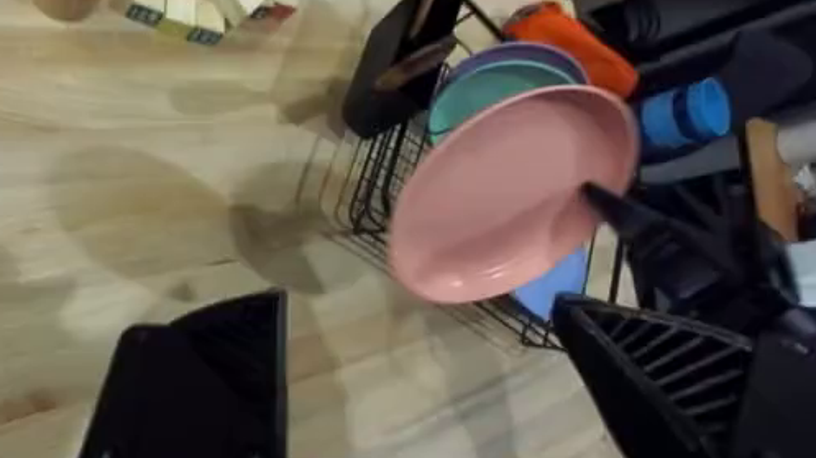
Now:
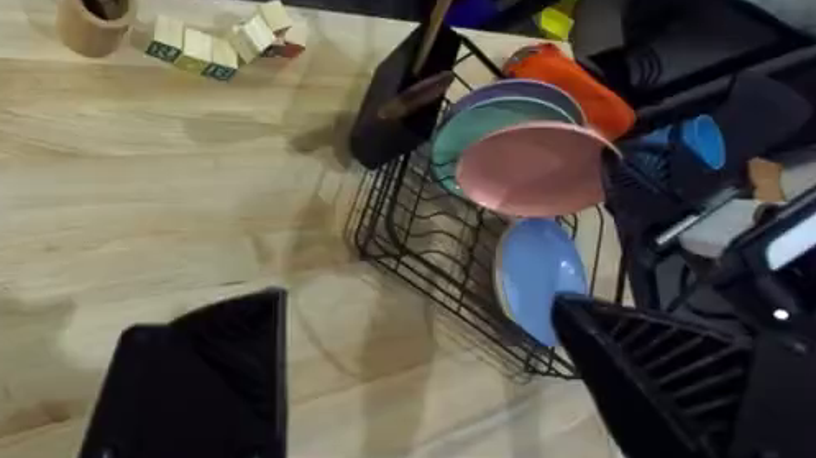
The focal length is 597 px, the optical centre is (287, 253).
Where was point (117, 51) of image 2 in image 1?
[94, 15]
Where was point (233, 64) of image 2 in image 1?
[220, 28]
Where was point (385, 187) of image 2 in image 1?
[380, 158]
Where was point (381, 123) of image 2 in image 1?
[379, 93]
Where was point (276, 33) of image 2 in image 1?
out of view
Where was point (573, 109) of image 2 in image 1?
[576, 72]
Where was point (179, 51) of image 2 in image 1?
[162, 14]
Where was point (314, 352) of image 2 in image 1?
[307, 330]
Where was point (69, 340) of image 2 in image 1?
[53, 326]
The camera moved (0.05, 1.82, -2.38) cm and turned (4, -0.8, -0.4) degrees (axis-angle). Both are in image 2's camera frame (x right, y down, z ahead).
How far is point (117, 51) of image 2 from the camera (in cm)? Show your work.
Match in image 1: (94, 15)
Lens distortion: small
Corrected for the turn = (94, 15) rotated by (-4, 0.8, 0.4) degrees = (109, 62)
Shift in y = 62 - 51 = 11 px
Pixels from centre = 62 - 253 = -191 px
Depth = (focal length * move down - pixels from centre * move ahead) / shift = (597 * 1.82 - (-191) * (-2.38)) / 11 = (1086.54 - 454.58) / 11 = 631.96 / 11 = 57.5 cm
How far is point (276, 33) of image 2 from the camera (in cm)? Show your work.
Match in image 1: out of view, so can't triangulate
Depth by eye ~ 63.1 cm
